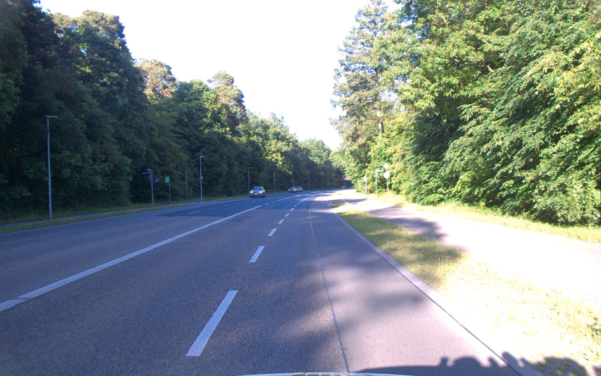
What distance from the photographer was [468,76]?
86.7ft

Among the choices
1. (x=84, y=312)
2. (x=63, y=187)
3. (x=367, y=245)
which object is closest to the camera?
(x=84, y=312)

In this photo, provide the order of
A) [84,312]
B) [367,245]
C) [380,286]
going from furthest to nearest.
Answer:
[367,245] > [380,286] > [84,312]

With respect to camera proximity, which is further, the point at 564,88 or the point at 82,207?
the point at 82,207

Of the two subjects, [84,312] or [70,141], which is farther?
[70,141]

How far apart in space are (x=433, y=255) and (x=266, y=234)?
717 cm

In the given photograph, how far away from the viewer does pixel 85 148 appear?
102 ft

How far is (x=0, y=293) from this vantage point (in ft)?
25.5

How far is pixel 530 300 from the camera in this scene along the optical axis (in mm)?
6872

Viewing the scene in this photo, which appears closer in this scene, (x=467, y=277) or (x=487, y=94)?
(x=467, y=277)

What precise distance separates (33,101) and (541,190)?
26870mm

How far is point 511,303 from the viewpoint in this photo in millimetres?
6831

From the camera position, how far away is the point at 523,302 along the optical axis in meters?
6.78

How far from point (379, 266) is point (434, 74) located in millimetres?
17181

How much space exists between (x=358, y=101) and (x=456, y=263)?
2521 inches

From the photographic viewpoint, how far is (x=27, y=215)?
2877 cm

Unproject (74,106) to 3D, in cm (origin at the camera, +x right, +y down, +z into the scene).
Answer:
(-1433, -468, 3145)

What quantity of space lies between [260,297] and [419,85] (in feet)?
64.9

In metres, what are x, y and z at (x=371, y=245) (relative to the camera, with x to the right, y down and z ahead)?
(1.90, 1.66, 14.54)

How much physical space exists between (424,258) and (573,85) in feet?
27.1

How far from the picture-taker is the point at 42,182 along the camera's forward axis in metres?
30.8

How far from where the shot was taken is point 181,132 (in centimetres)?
6686

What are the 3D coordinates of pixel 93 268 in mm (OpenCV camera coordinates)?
(-4138, 1550, 9861)
